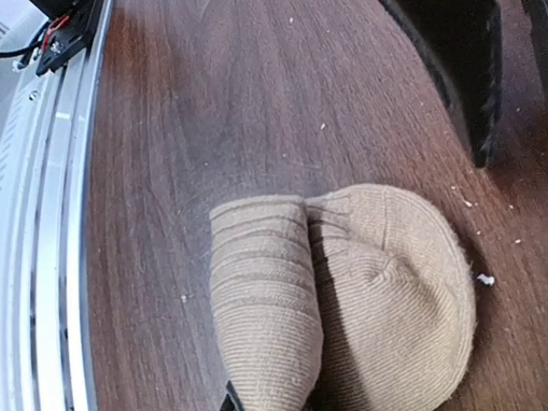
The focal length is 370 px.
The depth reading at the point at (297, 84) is 0.146 m.
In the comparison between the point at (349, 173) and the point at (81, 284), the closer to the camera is the point at (349, 173).
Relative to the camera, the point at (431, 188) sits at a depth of 0.108 m.
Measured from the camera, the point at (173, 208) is 0.148 m away.
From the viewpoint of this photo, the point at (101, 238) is 0.160 m away.
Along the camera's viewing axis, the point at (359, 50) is 0.141 m out.
